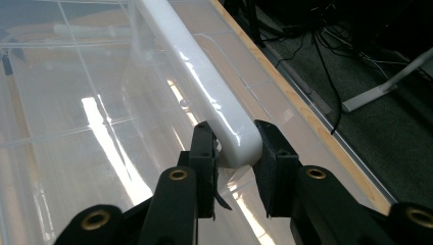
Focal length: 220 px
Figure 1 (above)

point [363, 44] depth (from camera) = 1.47 m
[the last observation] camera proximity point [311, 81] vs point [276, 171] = point [276, 171]
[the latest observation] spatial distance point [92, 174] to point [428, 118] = 1.87 m
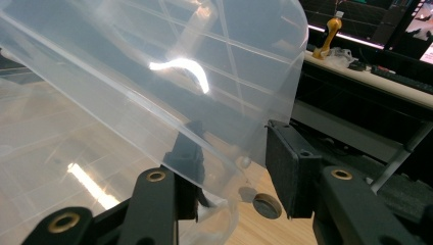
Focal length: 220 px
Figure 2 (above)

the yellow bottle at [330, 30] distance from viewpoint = 1.07 m
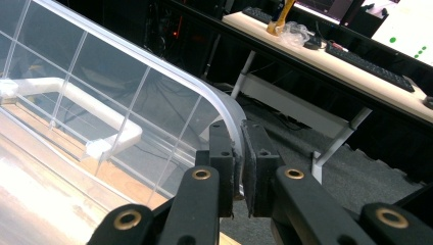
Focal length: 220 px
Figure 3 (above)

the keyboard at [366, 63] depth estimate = 1.09 m
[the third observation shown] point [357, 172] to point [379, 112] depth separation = 0.92 m
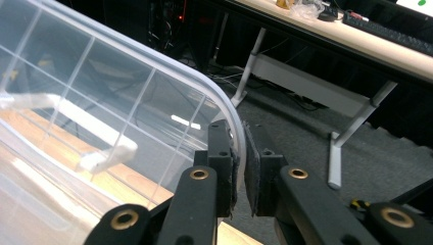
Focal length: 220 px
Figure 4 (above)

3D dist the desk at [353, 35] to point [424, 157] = 1.48 m
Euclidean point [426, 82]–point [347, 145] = 0.97 m
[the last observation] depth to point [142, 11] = 1.25 m
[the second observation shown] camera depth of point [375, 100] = 0.87 m
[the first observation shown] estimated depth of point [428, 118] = 1.39 m
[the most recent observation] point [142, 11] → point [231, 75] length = 0.85 m
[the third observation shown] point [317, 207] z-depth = 0.06 m
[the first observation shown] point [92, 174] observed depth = 0.23 m
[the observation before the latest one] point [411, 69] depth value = 1.21 m
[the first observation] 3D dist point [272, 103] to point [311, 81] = 1.19 m
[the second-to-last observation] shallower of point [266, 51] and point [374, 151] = point [266, 51]
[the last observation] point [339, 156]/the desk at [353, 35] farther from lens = point [339, 156]
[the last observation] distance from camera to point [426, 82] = 0.69 m
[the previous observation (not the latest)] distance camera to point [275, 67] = 1.60 m
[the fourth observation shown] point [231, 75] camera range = 1.86 m
